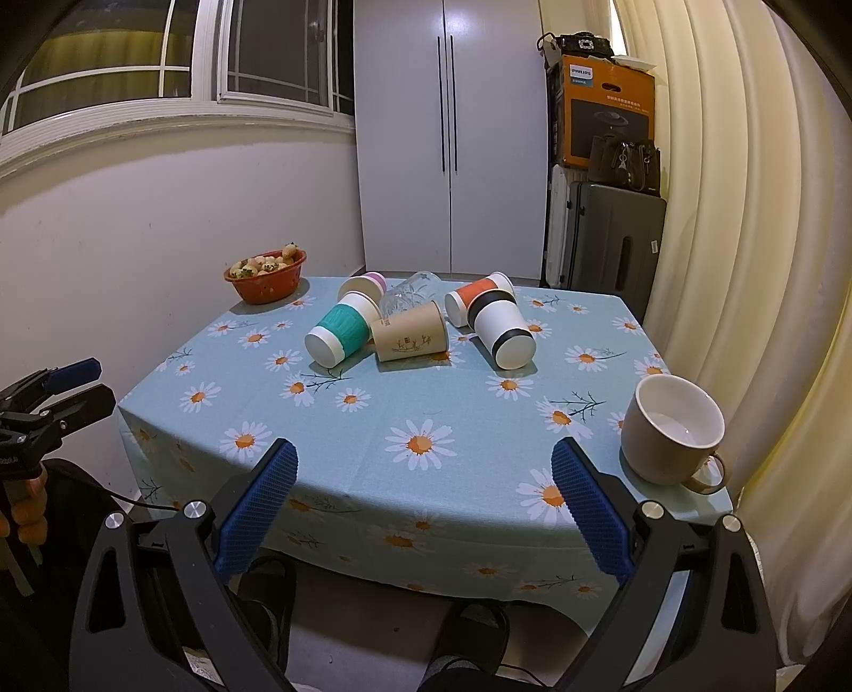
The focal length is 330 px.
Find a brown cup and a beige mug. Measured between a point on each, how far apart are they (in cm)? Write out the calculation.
Brown cup: at (418, 330), depth ≈ 39.6 cm
Beige mug: at (661, 452), depth ≈ 20.4 cm
Offset in the image plane ≈ 22.5 cm
Depth offset = 39.6 - 20.4 = 19.2 cm
Total distance = sqrt(offset in the image plane^2 + depth offset^2) = sqrt(22.5^2 + 19.2^2) = 29.6 cm
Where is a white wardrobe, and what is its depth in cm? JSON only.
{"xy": [451, 97], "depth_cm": 127.2}
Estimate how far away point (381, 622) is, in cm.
44.9
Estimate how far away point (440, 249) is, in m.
1.754
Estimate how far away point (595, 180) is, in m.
1.029
